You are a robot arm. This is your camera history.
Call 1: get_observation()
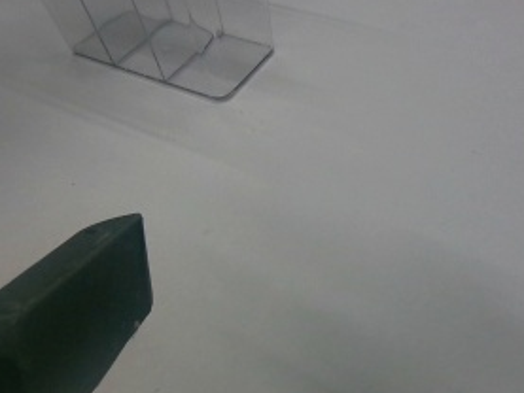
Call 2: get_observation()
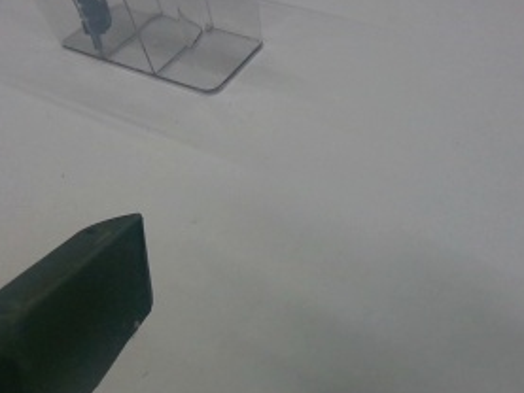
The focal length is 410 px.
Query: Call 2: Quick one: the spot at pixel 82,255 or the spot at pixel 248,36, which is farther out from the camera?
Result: The spot at pixel 248,36.
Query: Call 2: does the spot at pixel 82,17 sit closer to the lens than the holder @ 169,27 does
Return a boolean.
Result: False
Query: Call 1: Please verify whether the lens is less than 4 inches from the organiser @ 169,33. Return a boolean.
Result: False
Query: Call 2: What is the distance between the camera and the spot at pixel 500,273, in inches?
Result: ~6.0 inches.
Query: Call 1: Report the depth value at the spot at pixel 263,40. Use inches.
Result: ~9.7 inches.
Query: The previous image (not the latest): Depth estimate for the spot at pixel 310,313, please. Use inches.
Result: ~6.1 inches.
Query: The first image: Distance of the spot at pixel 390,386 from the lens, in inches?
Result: ~5.3 inches.
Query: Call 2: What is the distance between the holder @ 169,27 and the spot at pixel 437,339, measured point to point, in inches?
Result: ~7.5 inches.
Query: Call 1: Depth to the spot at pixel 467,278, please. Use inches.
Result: ~6.0 inches.
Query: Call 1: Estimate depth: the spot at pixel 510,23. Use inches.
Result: ~9.8 inches.
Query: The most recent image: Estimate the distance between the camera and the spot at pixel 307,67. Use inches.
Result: ~9.7 inches.
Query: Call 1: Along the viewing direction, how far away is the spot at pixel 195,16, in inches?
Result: ~7.8 inches.
